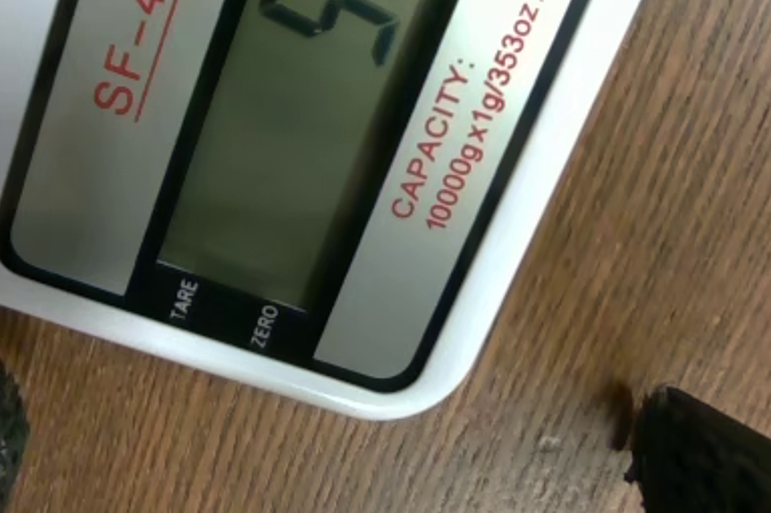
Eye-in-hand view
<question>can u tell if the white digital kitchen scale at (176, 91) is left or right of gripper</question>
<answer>left</answer>
